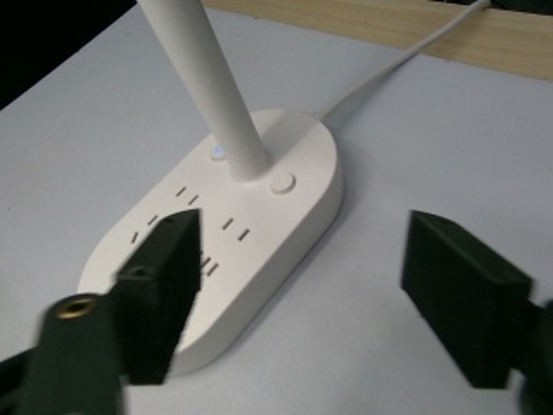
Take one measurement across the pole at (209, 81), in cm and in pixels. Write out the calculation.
Physical span ≈ 2.1 cm
Endpoints: (190, 93), (231, 70)
Span in the image = sqrt((231 - 190)^2 + (93 - 70)^2) = 47 px
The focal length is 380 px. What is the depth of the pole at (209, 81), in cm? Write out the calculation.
Distance = focal length * physical span / span in the image = 380 * 2.1 / 47 = 17.0 cm
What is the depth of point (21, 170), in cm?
35.3
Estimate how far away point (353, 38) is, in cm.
31.4
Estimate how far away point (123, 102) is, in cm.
36.5
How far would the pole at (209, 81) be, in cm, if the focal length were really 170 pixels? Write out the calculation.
Distance = focal length * physical span / span in the image = 170 * 2.1 / 47 = 7.6 cm
